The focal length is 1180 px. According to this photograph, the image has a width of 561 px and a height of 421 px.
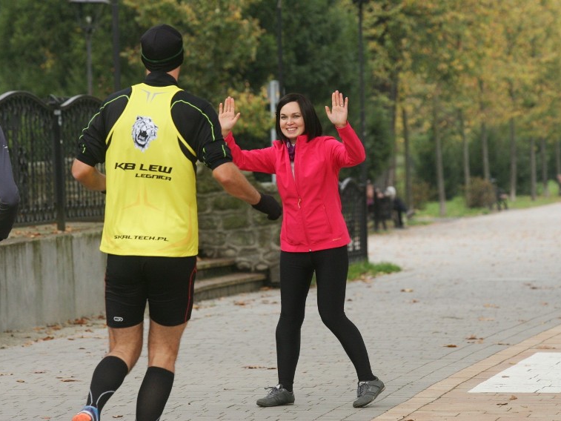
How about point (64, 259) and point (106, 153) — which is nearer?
point (106, 153)

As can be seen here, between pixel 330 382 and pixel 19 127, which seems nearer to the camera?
pixel 330 382

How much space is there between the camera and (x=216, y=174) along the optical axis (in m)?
4.75

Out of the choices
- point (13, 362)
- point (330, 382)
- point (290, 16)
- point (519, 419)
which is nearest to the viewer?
point (519, 419)

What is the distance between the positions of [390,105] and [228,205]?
19346 millimetres

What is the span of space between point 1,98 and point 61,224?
1.62 metres

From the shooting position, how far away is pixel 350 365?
8.24 m

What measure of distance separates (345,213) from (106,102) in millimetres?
12483

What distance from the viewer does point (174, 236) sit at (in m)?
4.73

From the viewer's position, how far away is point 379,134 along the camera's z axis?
2762cm

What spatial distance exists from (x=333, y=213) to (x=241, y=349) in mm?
2952

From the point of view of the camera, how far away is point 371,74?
30.5 metres

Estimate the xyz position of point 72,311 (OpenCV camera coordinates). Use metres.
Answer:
(-2.01, 0.98, 11.41)

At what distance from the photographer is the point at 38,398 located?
23.5 ft

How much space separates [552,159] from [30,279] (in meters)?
63.2

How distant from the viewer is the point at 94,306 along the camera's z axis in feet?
38.6

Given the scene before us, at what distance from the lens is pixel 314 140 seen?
6.55m

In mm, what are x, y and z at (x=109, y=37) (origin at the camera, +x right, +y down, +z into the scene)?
(-4386, -4433, 30158)

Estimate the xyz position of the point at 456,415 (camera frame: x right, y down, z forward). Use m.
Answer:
(0.91, 1.07, 6.11)

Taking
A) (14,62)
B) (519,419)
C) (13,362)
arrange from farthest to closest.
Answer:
(14,62), (13,362), (519,419)

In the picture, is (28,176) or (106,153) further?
(28,176)

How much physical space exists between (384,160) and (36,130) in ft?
56.8

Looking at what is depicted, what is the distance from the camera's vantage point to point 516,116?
46.5m
